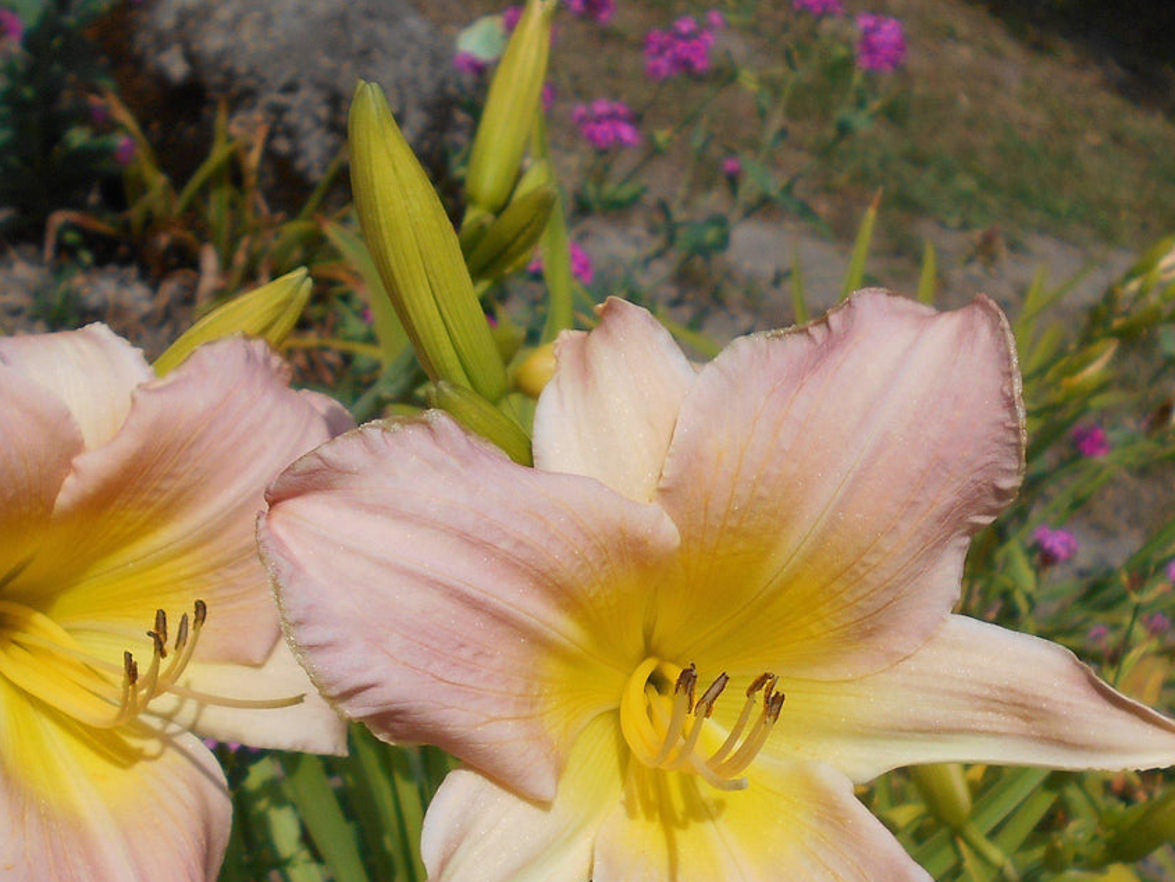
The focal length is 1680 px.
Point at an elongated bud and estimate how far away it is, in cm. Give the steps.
Position in the image: (419, 251)
Endpoints: (359, 86), (494, 401)
Apparent span = sqrt((494 - 359)^2 + (401 - 86)^2) = 343 px
Real span: about 5.4 cm
Distance from the camera = focal length * real span / apparent span = 1680 * 5.4 / 343 = 26.4 cm
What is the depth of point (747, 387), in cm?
25.3
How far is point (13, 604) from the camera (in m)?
0.28
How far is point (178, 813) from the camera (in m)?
0.27
